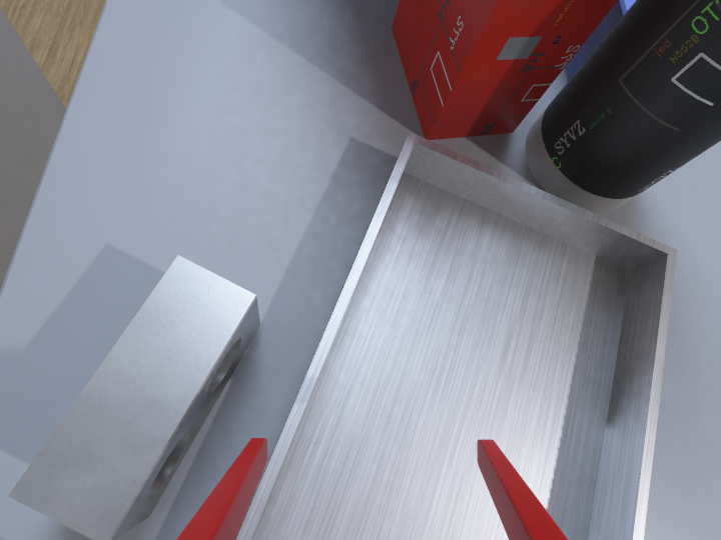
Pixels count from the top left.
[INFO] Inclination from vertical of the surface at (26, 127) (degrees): 0
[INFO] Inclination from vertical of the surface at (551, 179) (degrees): 0
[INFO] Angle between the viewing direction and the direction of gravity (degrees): 22
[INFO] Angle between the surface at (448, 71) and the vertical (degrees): 0
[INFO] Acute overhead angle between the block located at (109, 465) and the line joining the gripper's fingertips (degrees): 65
